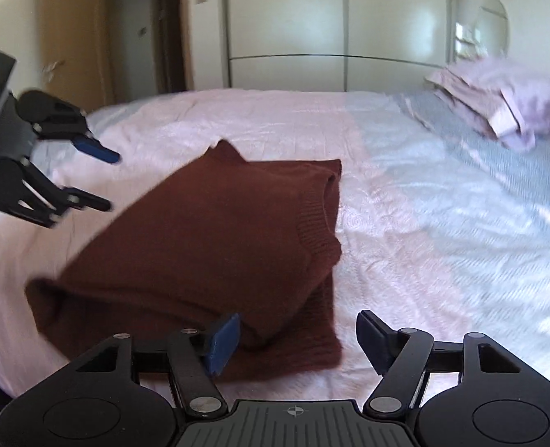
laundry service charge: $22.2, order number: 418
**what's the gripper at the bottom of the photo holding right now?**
nothing

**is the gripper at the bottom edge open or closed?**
open

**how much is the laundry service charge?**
$22.2

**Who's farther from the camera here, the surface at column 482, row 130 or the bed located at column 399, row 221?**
The surface at column 482, row 130

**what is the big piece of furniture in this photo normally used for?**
sleeping on

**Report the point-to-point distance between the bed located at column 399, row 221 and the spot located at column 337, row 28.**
2.122 m

